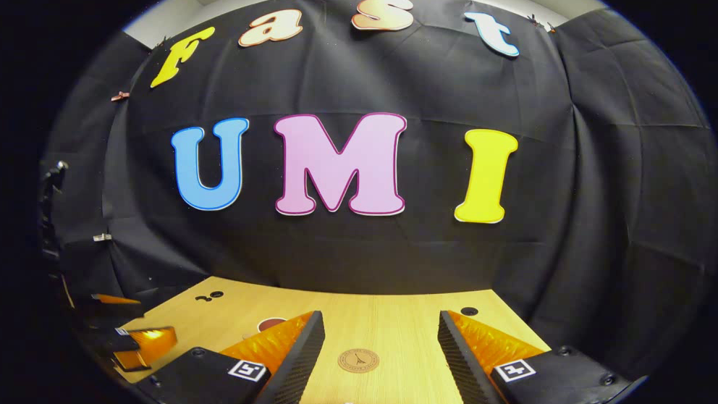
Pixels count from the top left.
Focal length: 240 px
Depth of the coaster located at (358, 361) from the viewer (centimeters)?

Its depth is about 38.0 centimeters.

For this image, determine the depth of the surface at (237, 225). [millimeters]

Roughly 658 millimeters from the viewpoint.

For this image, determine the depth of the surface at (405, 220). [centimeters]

Roughly 63.4 centimeters.

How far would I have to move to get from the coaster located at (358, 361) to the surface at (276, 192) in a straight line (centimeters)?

Roughly 53.1 centimeters.

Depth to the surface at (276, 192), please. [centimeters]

It's roughly 63.3 centimeters from the lens.

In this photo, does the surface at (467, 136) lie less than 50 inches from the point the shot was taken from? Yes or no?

yes

